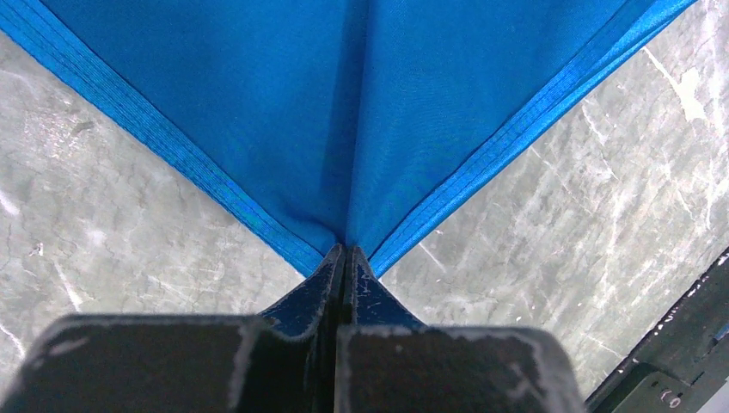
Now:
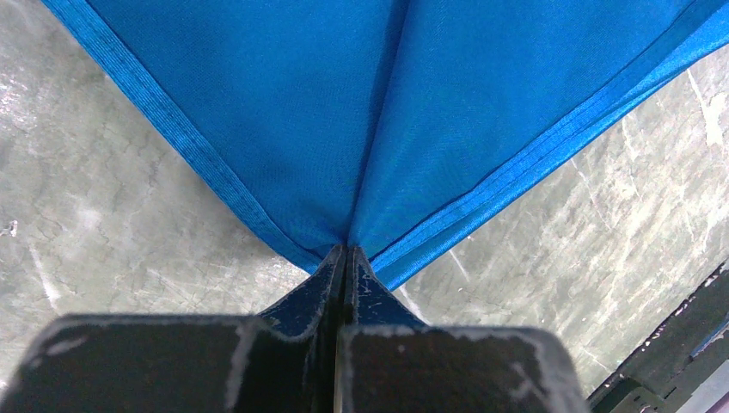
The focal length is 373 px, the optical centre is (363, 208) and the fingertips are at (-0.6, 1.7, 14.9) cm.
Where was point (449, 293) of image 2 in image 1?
[427, 285]
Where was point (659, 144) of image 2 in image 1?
[630, 126]
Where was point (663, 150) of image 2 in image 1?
[635, 131]
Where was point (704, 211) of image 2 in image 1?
[699, 187]
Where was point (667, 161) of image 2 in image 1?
[643, 141]
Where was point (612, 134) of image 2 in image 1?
[573, 121]
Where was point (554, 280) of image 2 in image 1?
[537, 266]
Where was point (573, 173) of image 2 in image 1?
[538, 162]
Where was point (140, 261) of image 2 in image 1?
[141, 269]
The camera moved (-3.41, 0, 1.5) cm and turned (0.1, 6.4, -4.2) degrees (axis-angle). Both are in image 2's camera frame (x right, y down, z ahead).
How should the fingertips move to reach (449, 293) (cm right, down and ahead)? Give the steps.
Same point in image 1: (427, 285)
Lens distortion: small
With the camera's turn undone = (427, 285) rotated by (-0.1, -6.4, 4.2) degrees = (379, 288)
Disparity in x = 379 - 449 = -70 px
Pixels from centre = 379 - 363 = 16 px
Depth = (focal length * move right - pixels from centre * move ahead) / disparity = (373 * (-3.41) - 16 * 1.5) / (-70) = (-1271.93 - 24) / (-70) = -1295.93 / (-70) = 18.5 cm
Right of the camera = (x - centre x) * depth / focal length = (449 - 363) * 18.5 / 373 = 4.3 cm
Down from the camera = (y - centre y) * depth / focal length = (293 - 208) * 18.5 / 373 = 4.2 cm
From the fingertips = (right, down, depth) - fingertips = (4.3, 4.2, 18.5) - (-0.6, 1.7, 14.9) = (4.9, 2.5, 3.6) cm
Would closing now pinch that exact spot? no
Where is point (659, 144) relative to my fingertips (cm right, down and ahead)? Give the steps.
Same point in image 1: (630, 126)
Lens distortion: small
With the camera's turn undone = (630, 126) rotated by (-0.1, -6.4, 4.2) degrees = (576, 149)
Disparity in x = 576 - 659 = -83 px
Pixels from centre = 576 - 363 = 213 px
Depth = (focal length * move right - pixels from centre * move ahead) / disparity = (373 * (-3.41) - 213 * 1.5) / (-83) = (-1271.93 - 319.5) / (-83) = -1591.43 / (-83) = 19.2 cm
Right of the camera ≈ 15.5 cm
Down from the camera ≈ -3.3 cm
From the fingertips = (right, down, depth) - fingertips = (15.5, -3.3, 19.2) - (-0.6, 1.7, 14.9) = (16.1, -5.0, 4.3) cm
Would closing now pinch that exact spot? no
